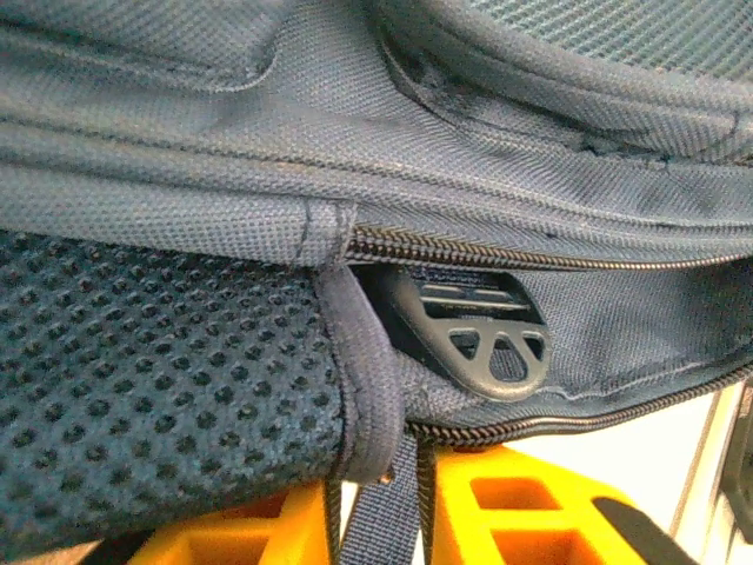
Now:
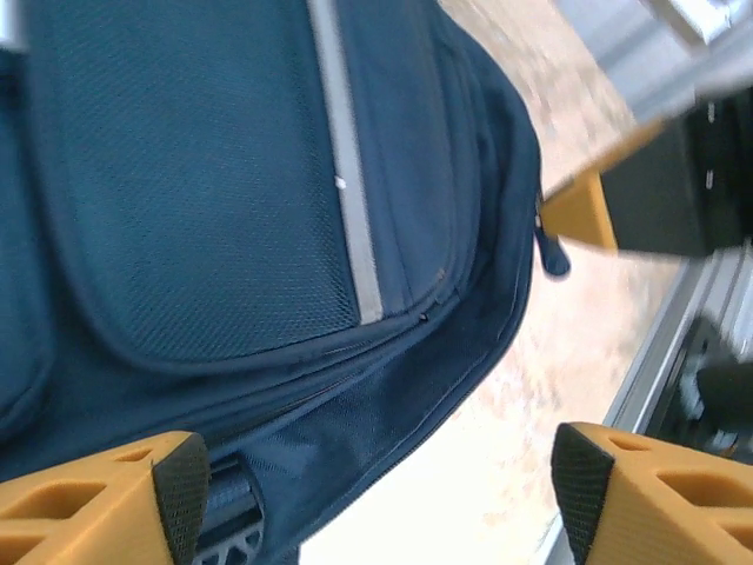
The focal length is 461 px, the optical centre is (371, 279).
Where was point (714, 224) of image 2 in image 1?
out of view
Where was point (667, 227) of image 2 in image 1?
out of view
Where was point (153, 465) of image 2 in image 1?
on the gripper
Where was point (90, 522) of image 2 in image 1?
on the gripper
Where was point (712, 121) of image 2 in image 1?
out of view
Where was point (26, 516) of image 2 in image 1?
on the gripper
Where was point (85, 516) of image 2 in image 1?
on the gripper
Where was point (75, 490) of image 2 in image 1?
on the gripper
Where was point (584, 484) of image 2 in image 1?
on the gripper
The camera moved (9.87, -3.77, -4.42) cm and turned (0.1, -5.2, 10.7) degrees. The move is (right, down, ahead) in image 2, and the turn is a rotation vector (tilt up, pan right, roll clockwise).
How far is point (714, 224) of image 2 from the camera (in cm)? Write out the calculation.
In image 1: out of view, so can't triangulate
Depth by eye ~ 18.3 cm
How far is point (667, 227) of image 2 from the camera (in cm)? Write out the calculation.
In image 1: out of view, so can't triangulate
Depth by eye ~ 18.6 cm
